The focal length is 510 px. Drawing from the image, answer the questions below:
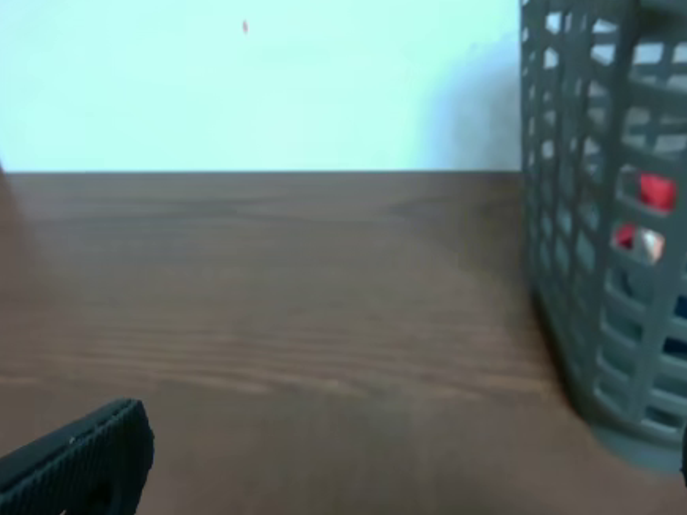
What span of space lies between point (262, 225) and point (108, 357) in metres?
0.20

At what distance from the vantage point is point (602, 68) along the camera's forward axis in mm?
179

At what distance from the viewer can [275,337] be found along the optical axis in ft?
1.25

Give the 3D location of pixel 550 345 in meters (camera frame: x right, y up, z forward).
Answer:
(0.144, -0.061, 0.346)

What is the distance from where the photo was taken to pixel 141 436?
101 millimetres

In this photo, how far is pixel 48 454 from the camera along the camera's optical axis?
0.08 m

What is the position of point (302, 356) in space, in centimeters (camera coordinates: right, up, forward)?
(-2.8, -6.8, 36.2)

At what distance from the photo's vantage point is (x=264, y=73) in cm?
57.9

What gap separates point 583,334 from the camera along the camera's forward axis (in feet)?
0.82

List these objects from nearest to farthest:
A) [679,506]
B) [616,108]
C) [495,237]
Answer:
1. [679,506]
2. [616,108]
3. [495,237]

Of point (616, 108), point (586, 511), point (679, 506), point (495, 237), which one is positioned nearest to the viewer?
point (679, 506)

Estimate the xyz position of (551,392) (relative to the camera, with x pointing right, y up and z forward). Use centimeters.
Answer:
(13.1, -8.5, 31.1)

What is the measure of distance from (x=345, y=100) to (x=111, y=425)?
1.747ft

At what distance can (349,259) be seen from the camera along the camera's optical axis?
18.07 inches

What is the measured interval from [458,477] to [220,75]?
0.49m

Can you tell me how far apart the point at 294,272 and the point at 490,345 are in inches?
7.11

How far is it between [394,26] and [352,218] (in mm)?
206

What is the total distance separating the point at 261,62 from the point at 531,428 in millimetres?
467

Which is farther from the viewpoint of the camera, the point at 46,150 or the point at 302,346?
the point at 46,150

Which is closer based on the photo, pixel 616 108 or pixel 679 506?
pixel 679 506

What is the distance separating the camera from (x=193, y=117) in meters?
0.62

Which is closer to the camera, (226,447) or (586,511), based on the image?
(586,511)

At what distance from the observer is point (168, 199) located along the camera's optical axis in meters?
0.59
